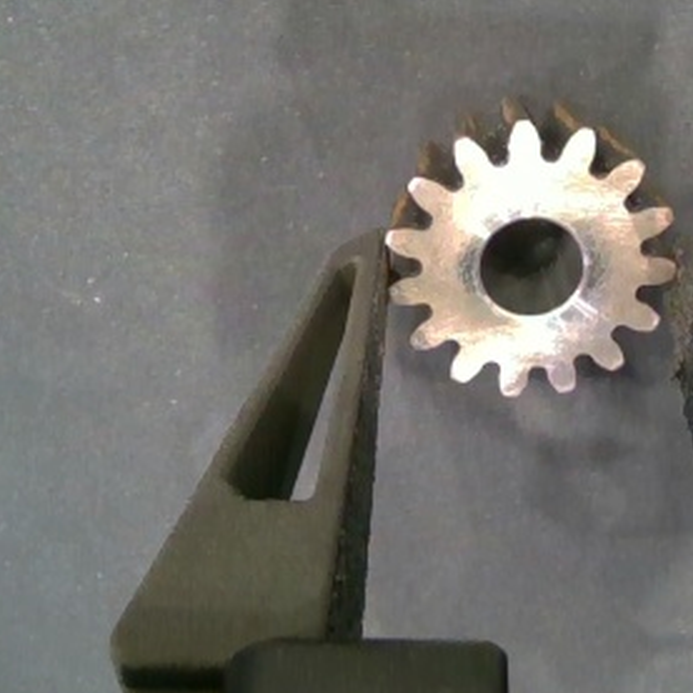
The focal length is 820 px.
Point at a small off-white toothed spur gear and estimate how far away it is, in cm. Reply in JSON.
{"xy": [534, 206], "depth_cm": 12.0}
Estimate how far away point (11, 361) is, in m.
0.149
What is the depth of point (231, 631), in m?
0.066
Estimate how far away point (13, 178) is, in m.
0.136
